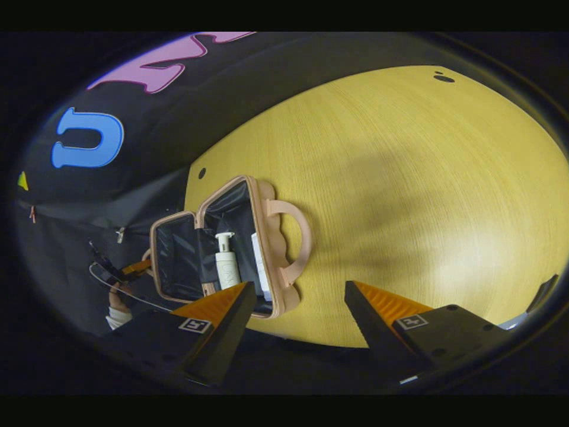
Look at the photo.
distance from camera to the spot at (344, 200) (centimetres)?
27.6
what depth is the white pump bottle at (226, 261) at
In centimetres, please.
36.5
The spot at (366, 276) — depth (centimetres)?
23.1
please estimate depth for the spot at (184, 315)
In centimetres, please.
7.7
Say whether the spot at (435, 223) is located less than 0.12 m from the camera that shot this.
no
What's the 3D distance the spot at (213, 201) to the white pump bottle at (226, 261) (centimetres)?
15.9
